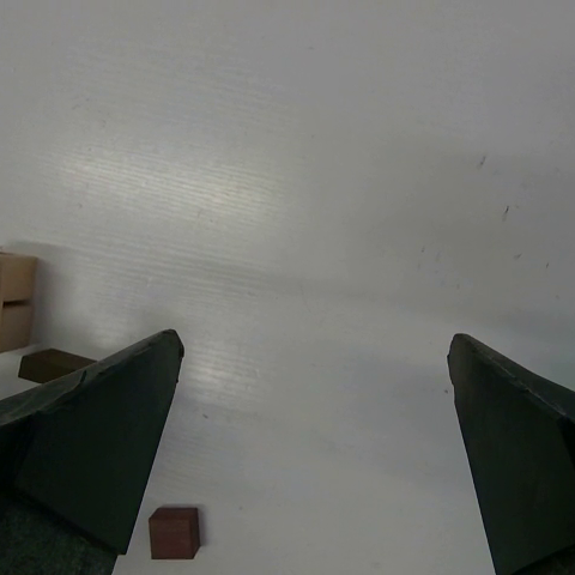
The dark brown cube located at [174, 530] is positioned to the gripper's left.
